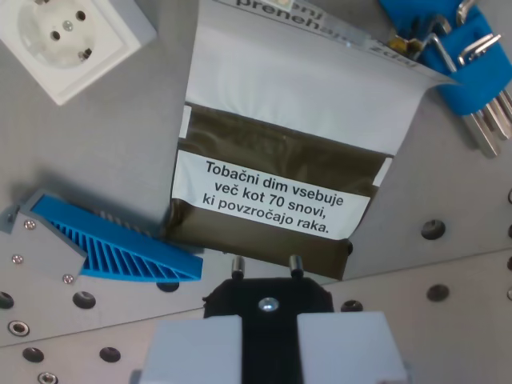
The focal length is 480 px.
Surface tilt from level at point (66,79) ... 1 deg
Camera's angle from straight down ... 26 deg
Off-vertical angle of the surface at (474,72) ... 79 deg
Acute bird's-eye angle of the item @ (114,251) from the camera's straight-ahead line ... 60 deg
